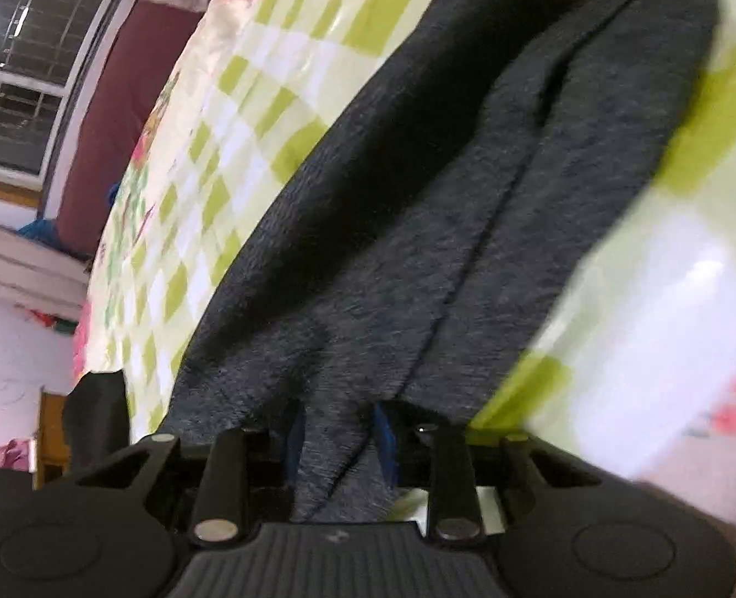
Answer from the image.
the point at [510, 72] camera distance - 0.135 m
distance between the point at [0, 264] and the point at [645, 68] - 2.752 m
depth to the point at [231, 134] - 0.426 m
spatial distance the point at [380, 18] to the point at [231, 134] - 0.259 m
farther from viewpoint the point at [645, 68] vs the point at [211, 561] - the point at [645, 68]
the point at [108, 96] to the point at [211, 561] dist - 2.230 m
